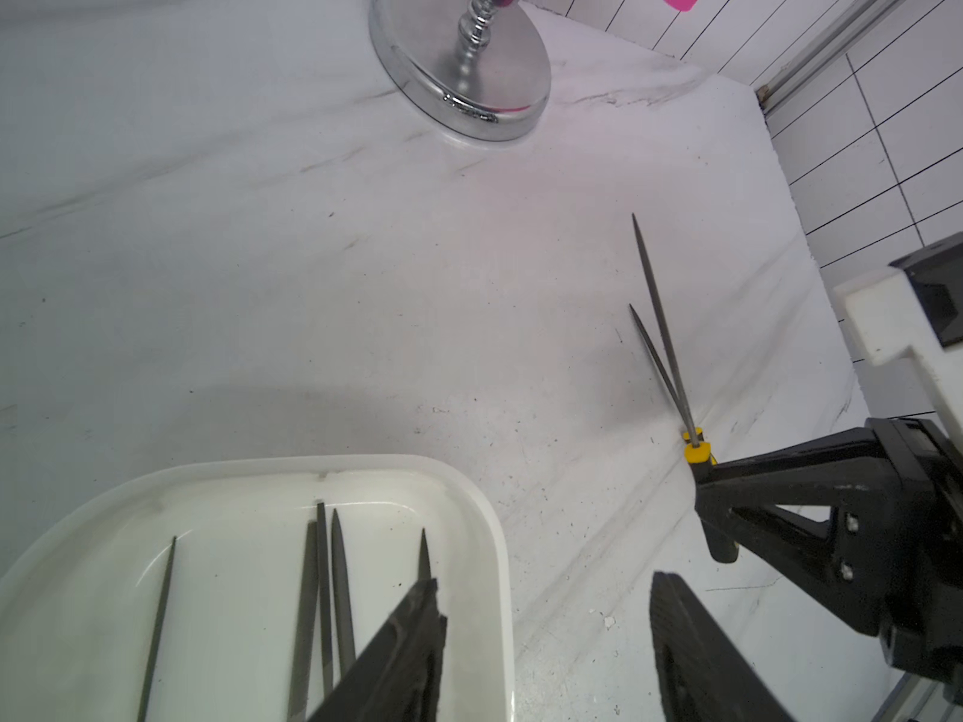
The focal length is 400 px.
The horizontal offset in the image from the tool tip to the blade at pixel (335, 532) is 106 mm to the left.
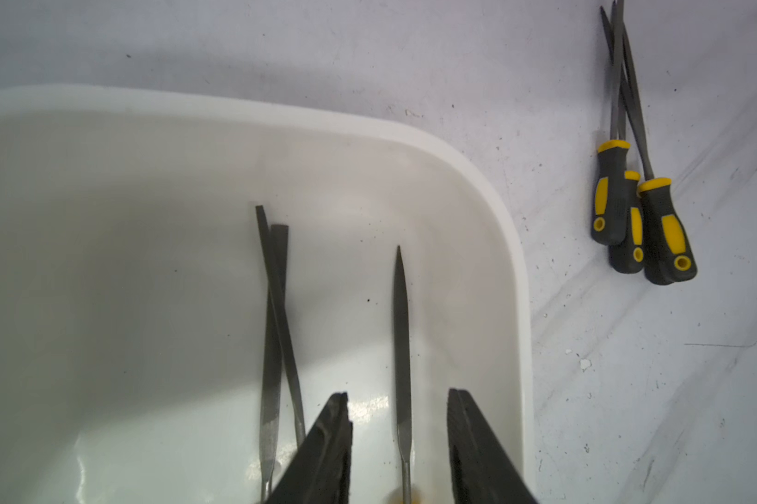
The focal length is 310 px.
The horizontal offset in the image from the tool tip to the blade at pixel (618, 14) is 158 mm to the right.
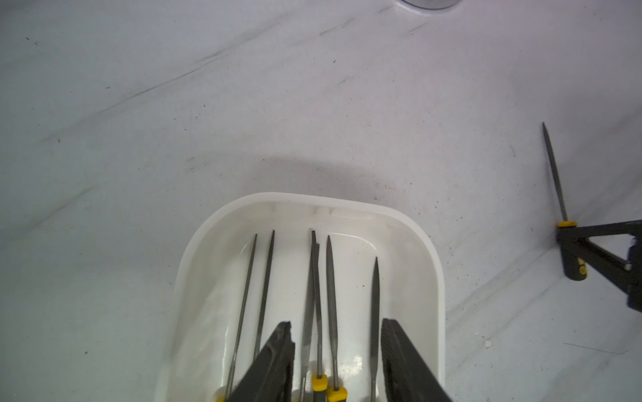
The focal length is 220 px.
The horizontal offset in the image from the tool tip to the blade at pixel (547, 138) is 268 mm to the right.
